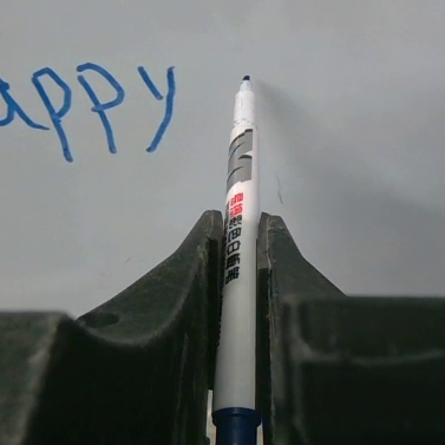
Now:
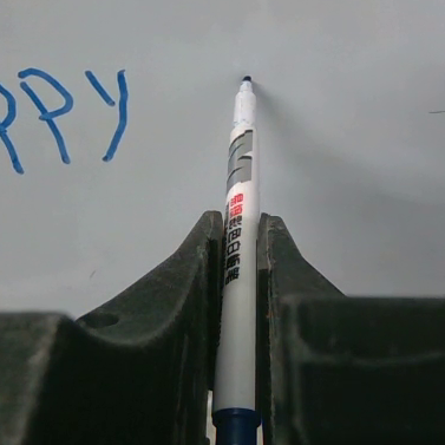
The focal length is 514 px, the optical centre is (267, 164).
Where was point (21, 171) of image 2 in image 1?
[71, 160]
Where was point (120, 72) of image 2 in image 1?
[170, 69]
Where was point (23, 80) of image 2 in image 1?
[80, 74]
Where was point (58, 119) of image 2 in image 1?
[109, 111]
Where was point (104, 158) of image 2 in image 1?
[148, 149]
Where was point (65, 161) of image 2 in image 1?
[112, 151]
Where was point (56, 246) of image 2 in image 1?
[96, 232]
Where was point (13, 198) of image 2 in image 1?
[60, 185]
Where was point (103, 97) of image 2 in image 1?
[152, 91]
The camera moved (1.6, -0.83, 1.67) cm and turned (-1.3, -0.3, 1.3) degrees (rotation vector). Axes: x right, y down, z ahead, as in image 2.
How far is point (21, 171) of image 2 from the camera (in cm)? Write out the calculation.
Same point in image 1: (71, 160)
Lens distortion: small
Corrected for the turn = (71, 160) rotated by (1.3, 0.3, -1.3) degrees = (74, 153)
Shift in x = 74 − 21 = 53 px
Pixels from centre = 74 − 267 = -193 px
Depth = (focal length × move right − pixels from centre × move ahead) ÷ shift = (514 × 1.6 − (-193) × 1.67) ÷ 53 = (822.4 − (-322.31)) ÷ 53 = 1144.71 ÷ 53 = 21.6 cm
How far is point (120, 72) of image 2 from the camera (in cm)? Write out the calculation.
Same point in image 1: (170, 69)
Lens distortion: small
Corrected for the turn = (170, 69) rotated by (1.3, 0.3, -1.3) degrees = (170, 59)
Shift in x = 170 − 120 = 50 px
Pixels from centre = 170 − 267 = -97 px
Depth = (focal length × move right − pixels from centre × move ahead) ÷ shift = (514 × 1.6 − (-97) × 1.67) ÷ 50 = (822.4 − (-161.99)) ÷ 50 = 984.39 ÷ 50 = 19.7 cm
